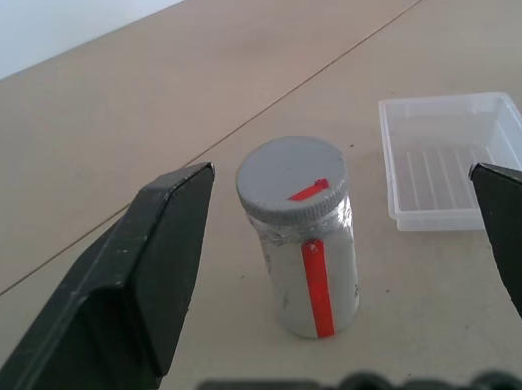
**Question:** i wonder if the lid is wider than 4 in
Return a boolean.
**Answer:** False

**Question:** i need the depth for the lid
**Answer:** 6.5 in

